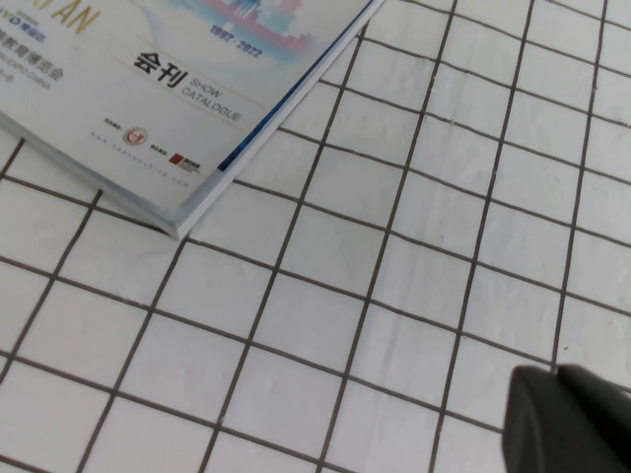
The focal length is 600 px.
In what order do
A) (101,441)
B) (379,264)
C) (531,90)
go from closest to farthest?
(101,441) < (379,264) < (531,90)

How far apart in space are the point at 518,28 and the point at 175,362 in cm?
28.2

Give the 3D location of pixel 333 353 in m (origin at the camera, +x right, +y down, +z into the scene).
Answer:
(0.009, 0.049, 0.280)

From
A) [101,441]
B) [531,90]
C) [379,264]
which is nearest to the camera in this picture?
[101,441]

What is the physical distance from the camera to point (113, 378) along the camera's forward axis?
0.26 m

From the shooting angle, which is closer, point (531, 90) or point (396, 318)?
point (396, 318)

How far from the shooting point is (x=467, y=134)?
33.5cm

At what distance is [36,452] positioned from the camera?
0.25 m

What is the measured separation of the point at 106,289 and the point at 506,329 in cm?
19.2

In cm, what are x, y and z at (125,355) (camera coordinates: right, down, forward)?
(-8.3, 4.7, 26.7)

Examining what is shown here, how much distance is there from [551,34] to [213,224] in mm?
241

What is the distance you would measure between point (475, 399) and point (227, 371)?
11.6 cm

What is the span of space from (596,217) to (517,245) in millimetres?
51

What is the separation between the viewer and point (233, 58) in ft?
1.06

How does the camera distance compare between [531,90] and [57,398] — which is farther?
[531,90]

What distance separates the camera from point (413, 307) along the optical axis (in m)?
0.29

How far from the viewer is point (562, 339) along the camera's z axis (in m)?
0.30

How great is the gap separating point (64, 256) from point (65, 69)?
99 millimetres

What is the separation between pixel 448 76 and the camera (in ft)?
1.14

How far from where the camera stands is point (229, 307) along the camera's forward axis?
0.921 ft

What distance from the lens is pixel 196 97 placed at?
1.019 ft

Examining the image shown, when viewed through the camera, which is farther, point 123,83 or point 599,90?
point 599,90

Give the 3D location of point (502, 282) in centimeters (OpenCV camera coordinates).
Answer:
(9.6, 1.7, 30.5)
